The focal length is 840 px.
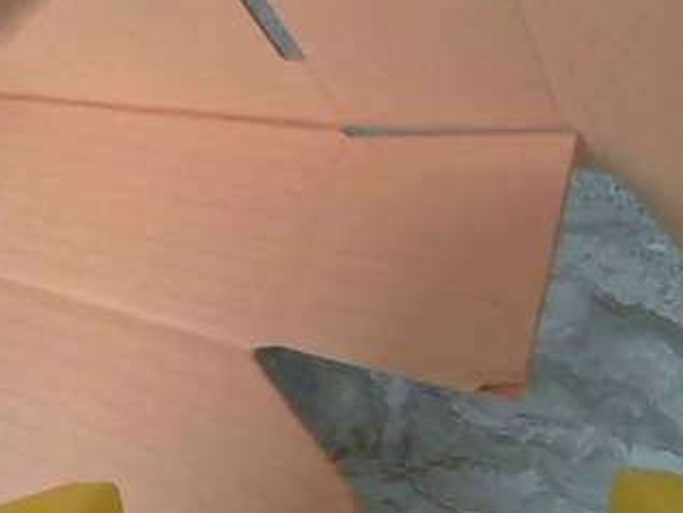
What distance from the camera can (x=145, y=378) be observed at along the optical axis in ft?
0.49

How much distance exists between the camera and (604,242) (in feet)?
0.63

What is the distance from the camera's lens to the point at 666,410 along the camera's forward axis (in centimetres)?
17.8

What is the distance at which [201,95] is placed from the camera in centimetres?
15.1

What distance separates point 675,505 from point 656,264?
11.3cm

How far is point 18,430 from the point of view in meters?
0.15

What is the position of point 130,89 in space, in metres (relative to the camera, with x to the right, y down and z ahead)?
(-0.041, -0.032, 0.161)

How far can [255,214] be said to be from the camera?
5.69 inches

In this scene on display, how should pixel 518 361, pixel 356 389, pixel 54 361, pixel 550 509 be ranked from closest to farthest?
pixel 518 361 → pixel 54 361 → pixel 550 509 → pixel 356 389

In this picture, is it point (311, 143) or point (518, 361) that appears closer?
point (518, 361)

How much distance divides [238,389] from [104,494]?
0.05 metres

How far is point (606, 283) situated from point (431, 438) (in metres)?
0.05

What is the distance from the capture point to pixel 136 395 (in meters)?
0.15

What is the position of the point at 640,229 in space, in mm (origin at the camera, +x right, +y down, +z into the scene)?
(68, -6, 189)

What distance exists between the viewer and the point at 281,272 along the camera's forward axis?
139mm

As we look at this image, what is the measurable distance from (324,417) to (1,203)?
0.293 ft

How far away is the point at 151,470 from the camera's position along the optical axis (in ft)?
0.46

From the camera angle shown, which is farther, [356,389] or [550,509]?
[356,389]

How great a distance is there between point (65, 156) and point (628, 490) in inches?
5.10

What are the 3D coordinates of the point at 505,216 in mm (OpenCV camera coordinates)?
(23, -6, 117)

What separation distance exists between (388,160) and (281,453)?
0.05m

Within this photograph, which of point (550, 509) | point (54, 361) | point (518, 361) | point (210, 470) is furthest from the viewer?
point (550, 509)
